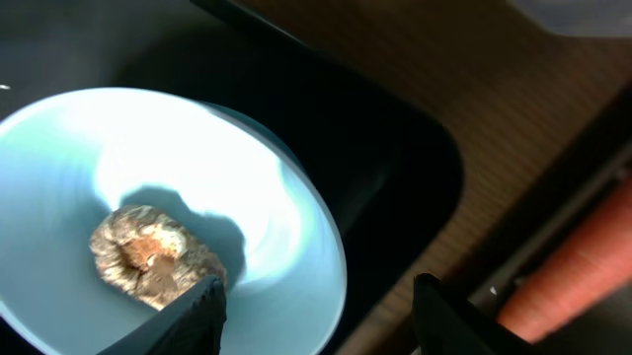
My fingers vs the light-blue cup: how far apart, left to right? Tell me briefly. 8.2 cm left, roughly.
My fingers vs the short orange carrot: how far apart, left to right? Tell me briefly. 11.0 cm right, roughly.
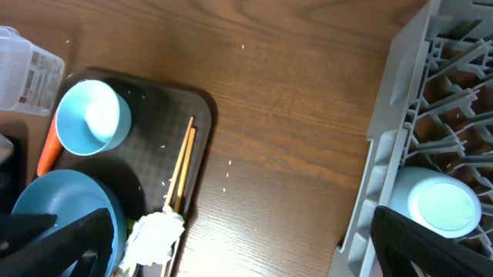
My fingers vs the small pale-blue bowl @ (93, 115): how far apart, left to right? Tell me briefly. 26.8 cm left, roughly.
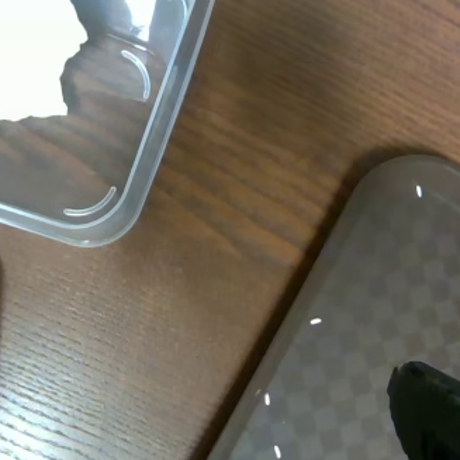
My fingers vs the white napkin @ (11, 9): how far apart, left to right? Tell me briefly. 8.0 cm left, roughly.
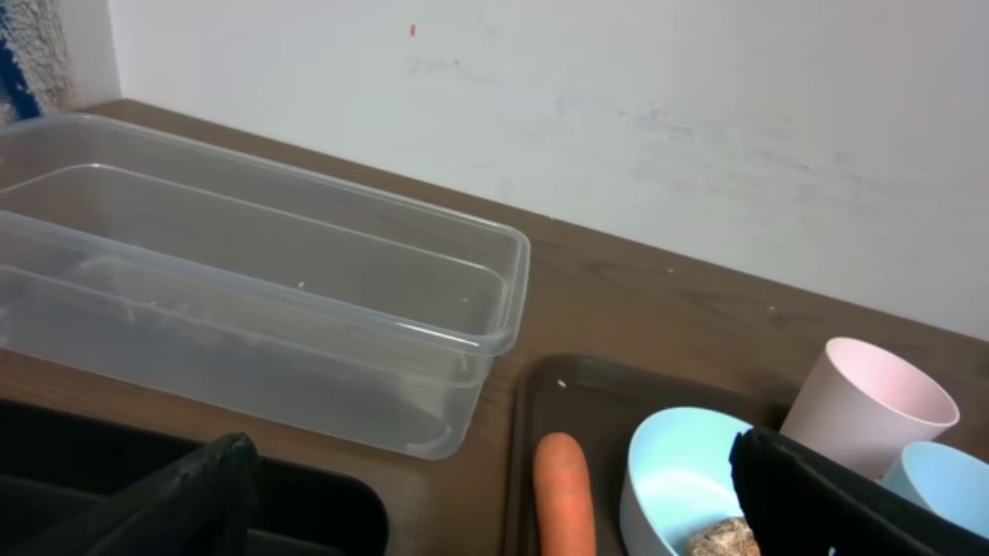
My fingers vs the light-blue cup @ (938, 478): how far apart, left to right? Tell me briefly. 23.6 cm right, roughly.
